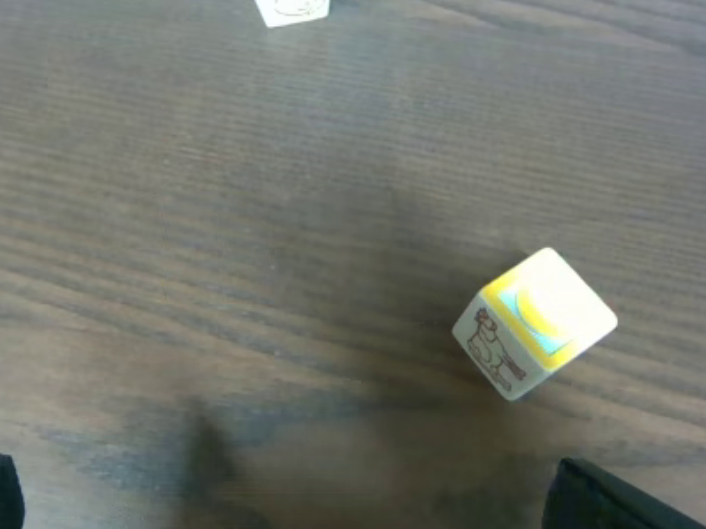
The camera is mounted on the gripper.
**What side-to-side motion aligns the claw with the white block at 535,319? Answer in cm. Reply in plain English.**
Centering the tool tip on the white block at 535,319 calls for a sideways translation of 7 cm right.

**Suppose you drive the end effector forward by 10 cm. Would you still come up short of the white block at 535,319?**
No

